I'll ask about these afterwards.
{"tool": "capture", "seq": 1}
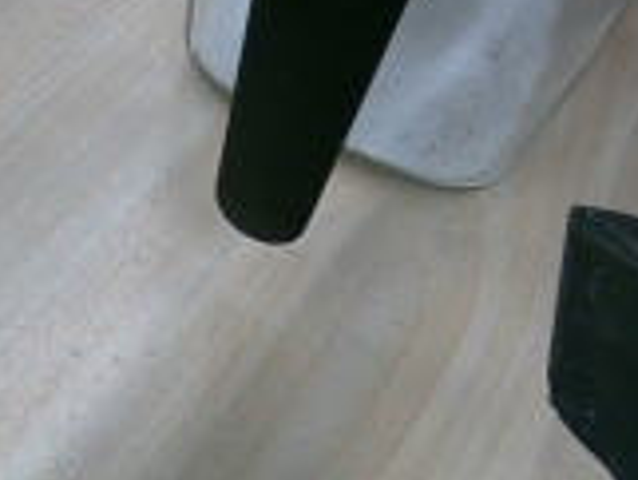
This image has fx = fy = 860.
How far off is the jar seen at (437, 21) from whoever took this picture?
~13.7 cm

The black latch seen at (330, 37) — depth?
~10.5 cm

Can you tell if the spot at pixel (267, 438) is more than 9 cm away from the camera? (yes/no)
yes

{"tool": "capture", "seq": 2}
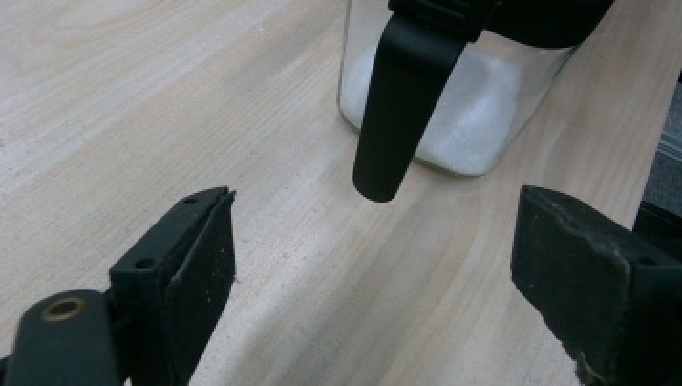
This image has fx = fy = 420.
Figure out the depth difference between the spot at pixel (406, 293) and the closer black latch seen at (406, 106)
~3.4 cm

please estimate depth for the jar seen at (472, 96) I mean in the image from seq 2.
~13.2 cm

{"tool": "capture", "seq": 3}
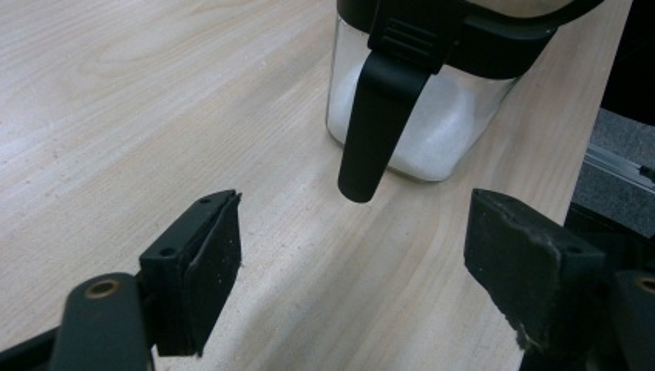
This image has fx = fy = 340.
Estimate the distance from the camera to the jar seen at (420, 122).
~13.7 cm

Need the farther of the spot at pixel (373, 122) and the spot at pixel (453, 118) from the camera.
the spot at pixel (453, 118)

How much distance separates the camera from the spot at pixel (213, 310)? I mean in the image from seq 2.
~8.1 cm

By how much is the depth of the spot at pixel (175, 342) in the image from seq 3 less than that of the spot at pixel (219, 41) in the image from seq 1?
9.5 cm

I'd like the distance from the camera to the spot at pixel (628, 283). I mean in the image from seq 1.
~9.1 cm

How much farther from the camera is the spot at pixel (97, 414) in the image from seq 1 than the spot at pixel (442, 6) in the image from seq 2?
4.3 cm

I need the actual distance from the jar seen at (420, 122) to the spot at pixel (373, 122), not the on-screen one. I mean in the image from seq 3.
~3.9 cm

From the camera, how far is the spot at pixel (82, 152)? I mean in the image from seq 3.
~15.7 cm

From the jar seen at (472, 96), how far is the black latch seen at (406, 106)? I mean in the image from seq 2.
~3.8 cm

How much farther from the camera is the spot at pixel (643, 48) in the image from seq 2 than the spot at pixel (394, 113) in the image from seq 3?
12.6 cm

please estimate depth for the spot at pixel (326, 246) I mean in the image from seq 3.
~14.4 cm

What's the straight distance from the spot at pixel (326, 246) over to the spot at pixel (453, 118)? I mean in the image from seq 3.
~7.4 cm

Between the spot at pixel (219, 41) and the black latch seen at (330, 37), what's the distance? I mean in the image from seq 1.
~6.0 cm

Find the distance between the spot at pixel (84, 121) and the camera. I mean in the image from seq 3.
~16.7 cm

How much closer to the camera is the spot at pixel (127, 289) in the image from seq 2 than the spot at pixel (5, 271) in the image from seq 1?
8.0 cm

